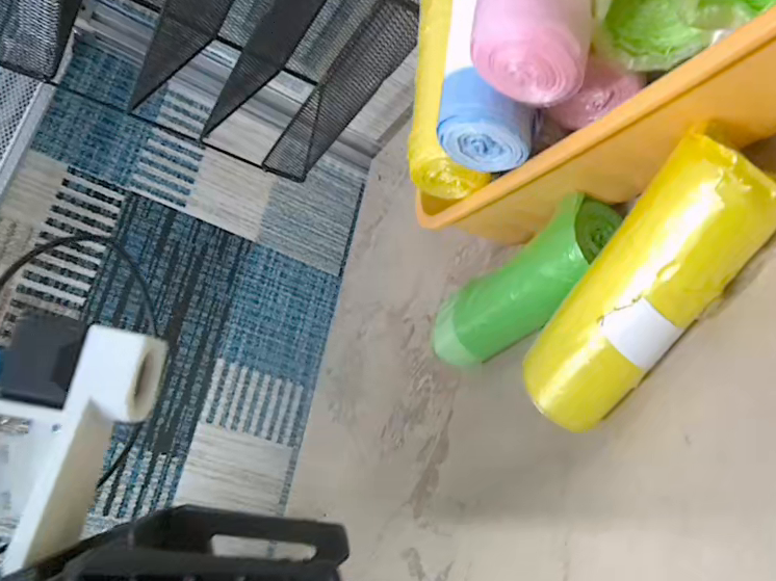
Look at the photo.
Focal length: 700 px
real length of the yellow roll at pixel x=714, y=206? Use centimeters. 13.6
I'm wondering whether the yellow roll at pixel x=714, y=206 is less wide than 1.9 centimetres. Nope
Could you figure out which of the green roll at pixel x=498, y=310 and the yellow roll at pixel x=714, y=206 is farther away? green roll
